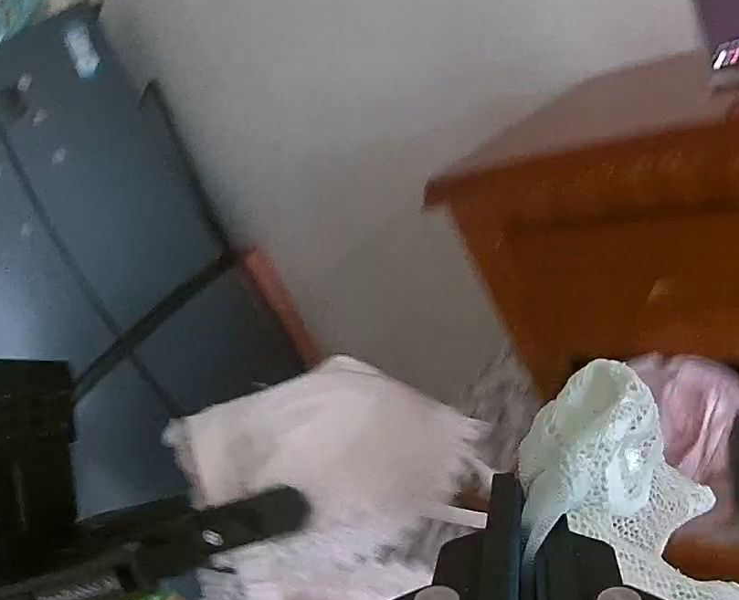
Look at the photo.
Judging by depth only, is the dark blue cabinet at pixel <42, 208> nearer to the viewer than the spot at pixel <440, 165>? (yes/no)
no

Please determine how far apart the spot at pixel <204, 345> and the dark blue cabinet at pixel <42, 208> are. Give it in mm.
652

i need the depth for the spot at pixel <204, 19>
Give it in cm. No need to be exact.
132

